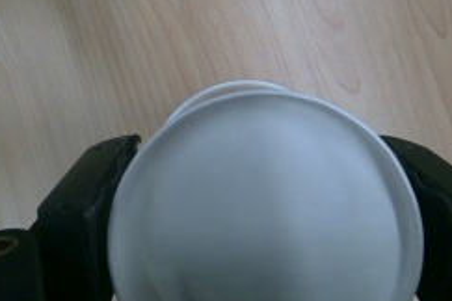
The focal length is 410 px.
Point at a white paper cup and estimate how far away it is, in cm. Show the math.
Pixel: (266, 222)
Opposite edges: (110, 220), (419, 224)
Span in pixels = √((419 − 110)² + (224 − 220)²) = 309 px
Real span ≈ 5.5 cm
Distance from the camera = focal length × real span ÷ span in pixels = 410 × 5.5 ÷ 309 = 7.3 cm
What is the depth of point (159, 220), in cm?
7.4
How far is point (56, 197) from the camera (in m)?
0.07
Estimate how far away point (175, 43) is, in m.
0.26
